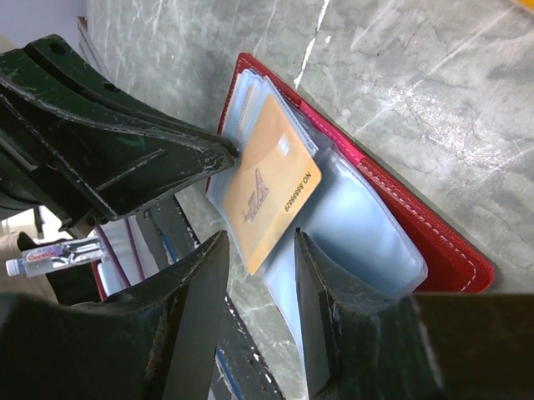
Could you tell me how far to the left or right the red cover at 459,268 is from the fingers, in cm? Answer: Right by 6.5 centimeters
